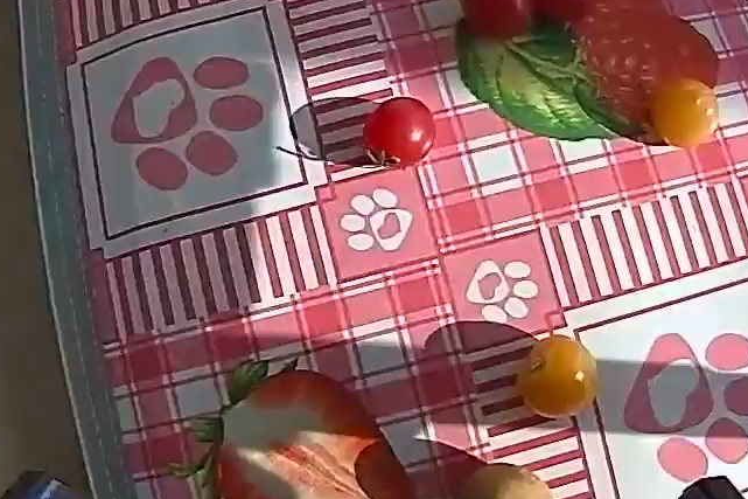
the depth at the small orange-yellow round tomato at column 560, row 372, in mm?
184mm
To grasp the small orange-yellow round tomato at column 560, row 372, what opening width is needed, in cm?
2.1cm
